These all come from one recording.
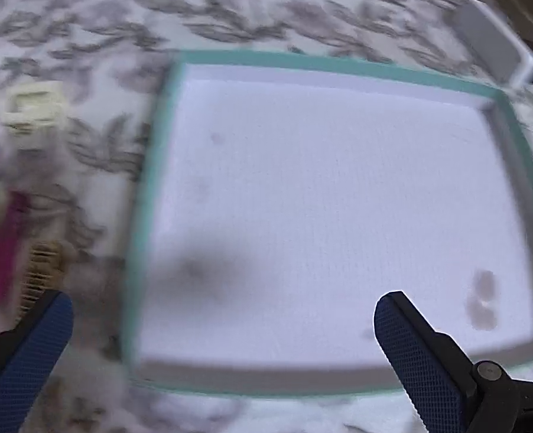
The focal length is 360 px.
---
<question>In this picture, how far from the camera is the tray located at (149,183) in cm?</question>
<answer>roughly 20.4cm</answer>
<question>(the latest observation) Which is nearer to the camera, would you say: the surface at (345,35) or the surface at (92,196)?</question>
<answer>the surface at (92,196)</answer>
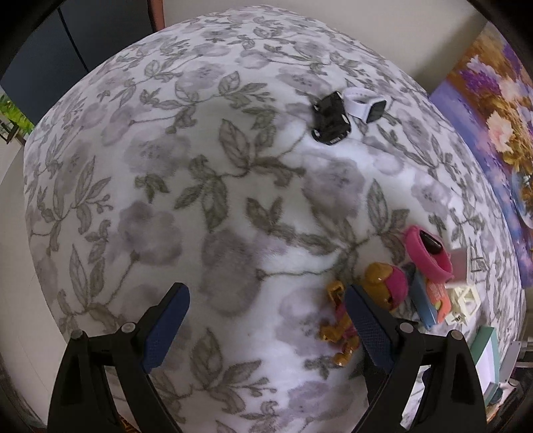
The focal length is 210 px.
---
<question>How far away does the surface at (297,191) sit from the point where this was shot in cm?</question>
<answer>roughly 16.4cm</answer>
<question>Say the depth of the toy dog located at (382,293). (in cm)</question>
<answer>roughly 11.9cm</answer>
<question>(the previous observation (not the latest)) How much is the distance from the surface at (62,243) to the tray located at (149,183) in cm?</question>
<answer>roughly 7.3cm</answer>
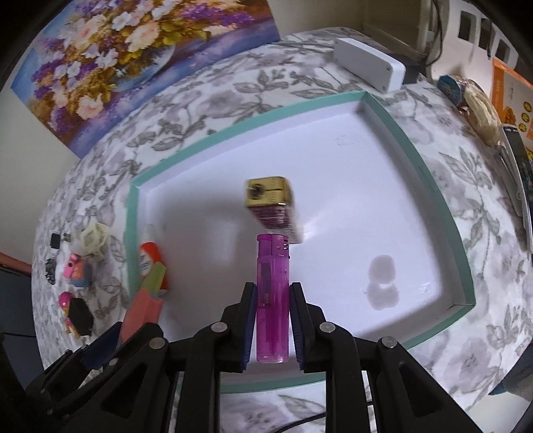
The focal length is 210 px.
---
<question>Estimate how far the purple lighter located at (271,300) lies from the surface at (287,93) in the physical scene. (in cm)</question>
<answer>roughly 24.8cm</answer>
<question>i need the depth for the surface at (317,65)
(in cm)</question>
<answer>roughly 22.7cm</answer>
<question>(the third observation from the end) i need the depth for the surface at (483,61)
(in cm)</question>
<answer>roughly 33.0cm</answer>
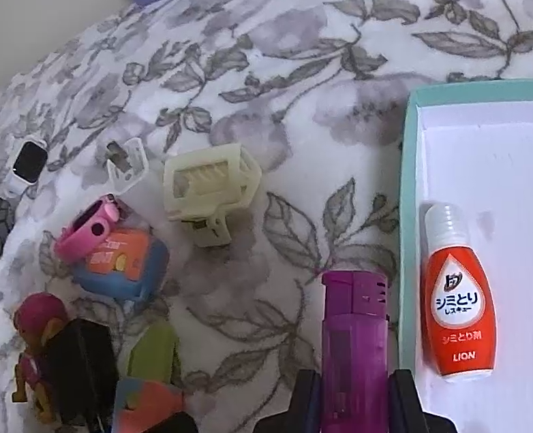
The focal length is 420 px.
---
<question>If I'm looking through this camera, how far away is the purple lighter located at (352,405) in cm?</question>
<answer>roughly 10.5cm</answer>
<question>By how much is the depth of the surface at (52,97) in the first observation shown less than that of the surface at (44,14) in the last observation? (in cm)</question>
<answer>31.4cm</answer>
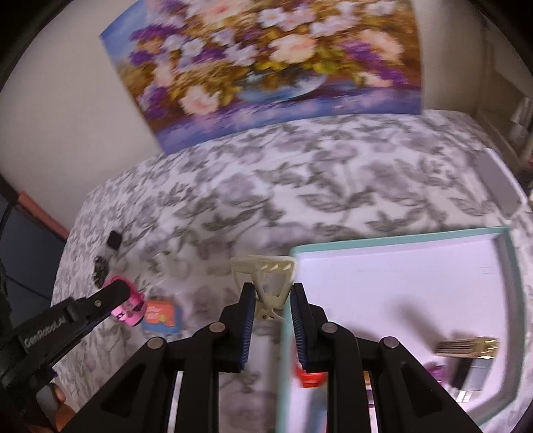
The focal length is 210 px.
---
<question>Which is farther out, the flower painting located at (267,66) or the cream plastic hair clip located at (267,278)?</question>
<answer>the flower painting</answer>
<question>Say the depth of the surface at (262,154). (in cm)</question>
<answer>roughly 31.9cm</answer>
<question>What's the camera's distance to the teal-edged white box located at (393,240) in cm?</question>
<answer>roughly 17.4cm</answer>
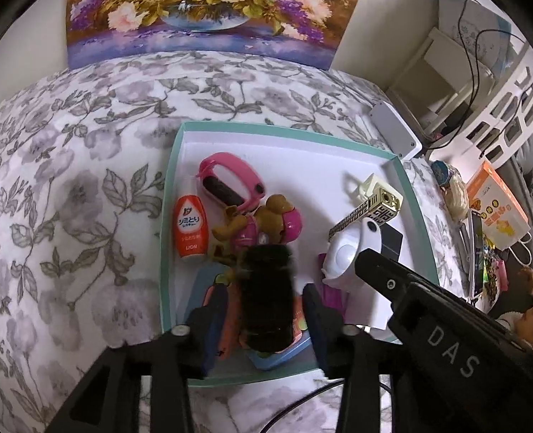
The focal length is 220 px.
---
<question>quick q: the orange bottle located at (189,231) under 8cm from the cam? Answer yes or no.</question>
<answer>no</answer>
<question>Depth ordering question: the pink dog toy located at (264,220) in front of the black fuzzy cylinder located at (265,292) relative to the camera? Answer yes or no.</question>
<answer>no</answer>
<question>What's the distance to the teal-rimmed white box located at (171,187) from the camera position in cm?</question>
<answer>roughly 17.1cm</answer>
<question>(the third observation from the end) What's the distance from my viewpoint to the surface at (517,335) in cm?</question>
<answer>roughly 14.4cm</answer>
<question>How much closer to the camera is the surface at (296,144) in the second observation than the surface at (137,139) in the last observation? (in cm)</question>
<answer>3.4cm</answer>
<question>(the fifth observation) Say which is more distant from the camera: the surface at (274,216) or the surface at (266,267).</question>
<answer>the surface at (274,216)</answer>
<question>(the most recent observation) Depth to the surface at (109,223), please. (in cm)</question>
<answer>roughly 16.4cm</answer>
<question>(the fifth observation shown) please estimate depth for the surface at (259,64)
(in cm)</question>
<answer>roughly 26.2cm</answer>
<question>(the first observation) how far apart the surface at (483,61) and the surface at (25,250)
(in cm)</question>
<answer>roughly 46.9cm</answer>
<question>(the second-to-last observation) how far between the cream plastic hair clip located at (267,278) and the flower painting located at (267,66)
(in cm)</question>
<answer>roughly 34.2cm</answer>
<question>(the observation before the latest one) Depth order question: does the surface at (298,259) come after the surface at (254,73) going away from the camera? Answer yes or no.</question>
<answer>no</answer>
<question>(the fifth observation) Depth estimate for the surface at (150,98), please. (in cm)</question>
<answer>roughly 30.6cm</answer>
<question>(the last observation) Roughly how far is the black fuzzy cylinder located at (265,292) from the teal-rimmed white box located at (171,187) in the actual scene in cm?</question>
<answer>roughly 11.5cm</answer>
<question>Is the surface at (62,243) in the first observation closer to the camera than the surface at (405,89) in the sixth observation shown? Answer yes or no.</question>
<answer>yes</answer>
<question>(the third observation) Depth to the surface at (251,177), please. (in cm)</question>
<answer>roughly 19.3cm</answer>
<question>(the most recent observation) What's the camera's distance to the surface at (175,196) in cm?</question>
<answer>roughly 17.6cm</answer>
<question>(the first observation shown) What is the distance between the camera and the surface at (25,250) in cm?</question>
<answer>roughly 20.2cm</answer>
